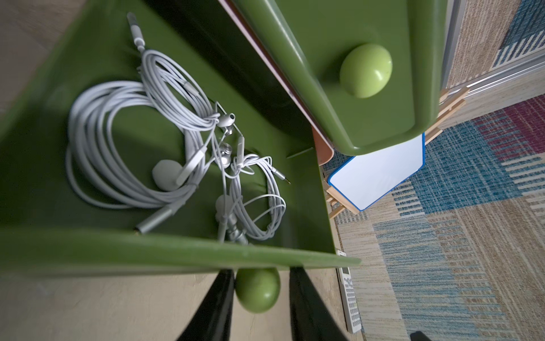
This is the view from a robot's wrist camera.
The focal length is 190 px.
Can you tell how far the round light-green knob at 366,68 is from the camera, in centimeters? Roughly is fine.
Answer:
The round light-green knob at 366,68 sits about 9 cm away.
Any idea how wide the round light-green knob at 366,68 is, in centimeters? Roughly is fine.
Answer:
Close to 2 cm.
